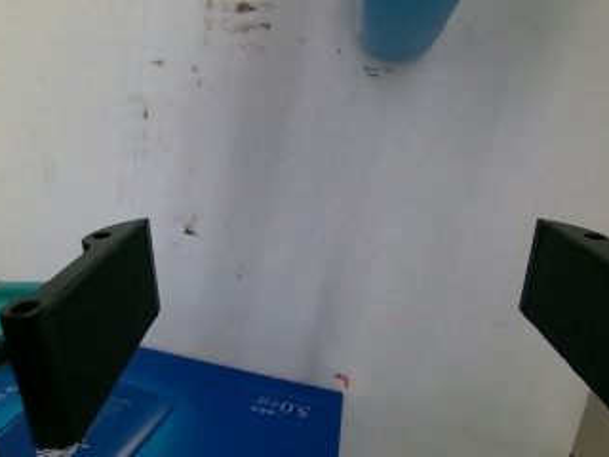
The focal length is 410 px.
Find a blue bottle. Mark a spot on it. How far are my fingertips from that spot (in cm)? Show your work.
Where the fingertips would meet: pixel (337, 255), depth ≈ 11.4 cm
Blue bottle: pixel (387, 42), depth ≈ 20.1 cm
Forward = object depth - fingertip depth = 20.1 - 11.4 = 8.7 cm
Right of the fingertips ≈ 3.2 cm
Down from the fingertips ≈ -9.8 cm
Total distance = √(forward² + right² + down²) = √(8.7² + 3.2² + (-9.8)²) = 13.5 cm
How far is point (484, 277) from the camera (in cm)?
24.1
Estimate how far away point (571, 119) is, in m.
0.22
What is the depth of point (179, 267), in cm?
26.5
